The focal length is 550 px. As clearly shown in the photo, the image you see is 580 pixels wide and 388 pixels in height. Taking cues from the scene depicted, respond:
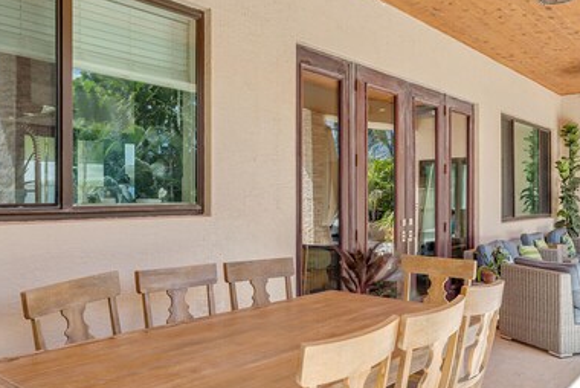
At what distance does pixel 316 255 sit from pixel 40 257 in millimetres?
2194

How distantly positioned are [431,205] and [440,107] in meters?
1.03

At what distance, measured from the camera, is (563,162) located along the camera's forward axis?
8.93 m

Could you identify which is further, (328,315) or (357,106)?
(357,106)

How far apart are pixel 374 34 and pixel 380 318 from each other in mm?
2926

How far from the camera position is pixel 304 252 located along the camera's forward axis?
3.99 metres

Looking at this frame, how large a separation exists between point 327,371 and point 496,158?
6157mm

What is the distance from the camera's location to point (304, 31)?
3.87 meters

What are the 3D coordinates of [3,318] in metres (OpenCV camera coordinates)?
(-1.19, 0.52, 2.25)

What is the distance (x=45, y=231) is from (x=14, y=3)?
1022 millimetres

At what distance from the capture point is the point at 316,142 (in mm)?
4146

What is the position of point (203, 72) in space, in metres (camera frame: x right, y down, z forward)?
(-0.51, -0.71, 3.20)

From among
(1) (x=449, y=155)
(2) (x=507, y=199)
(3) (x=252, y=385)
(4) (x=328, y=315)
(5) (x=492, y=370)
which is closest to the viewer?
(3) (x=252, y=385)

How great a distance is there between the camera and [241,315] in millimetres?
2440

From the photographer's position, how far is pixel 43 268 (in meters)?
2.39

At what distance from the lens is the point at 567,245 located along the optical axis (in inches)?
305

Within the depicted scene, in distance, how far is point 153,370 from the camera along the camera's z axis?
5.52 ft

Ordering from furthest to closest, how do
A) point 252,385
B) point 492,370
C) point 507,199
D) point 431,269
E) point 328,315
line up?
point 507,199
point 492,370
point 431,269
point 328,315
point 252,385

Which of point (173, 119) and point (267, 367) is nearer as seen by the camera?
point (267, 367)

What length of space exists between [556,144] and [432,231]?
454 cm

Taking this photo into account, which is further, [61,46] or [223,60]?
[223,60]

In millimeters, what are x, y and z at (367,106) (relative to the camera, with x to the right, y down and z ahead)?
(652, -745, 4657)

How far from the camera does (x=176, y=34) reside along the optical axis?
10.3ft
